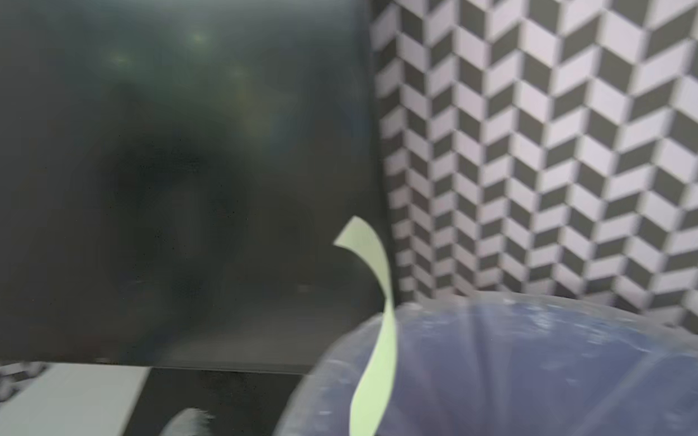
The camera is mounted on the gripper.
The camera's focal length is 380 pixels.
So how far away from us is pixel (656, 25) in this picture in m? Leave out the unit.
0.266
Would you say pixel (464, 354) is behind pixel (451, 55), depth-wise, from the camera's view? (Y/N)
N
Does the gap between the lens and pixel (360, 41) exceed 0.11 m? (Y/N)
Y
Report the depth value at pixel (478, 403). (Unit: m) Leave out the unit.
0.266
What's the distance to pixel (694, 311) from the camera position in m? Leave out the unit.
0.345
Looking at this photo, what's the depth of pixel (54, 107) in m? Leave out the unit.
0.251
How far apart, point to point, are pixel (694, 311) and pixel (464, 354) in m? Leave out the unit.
0.240
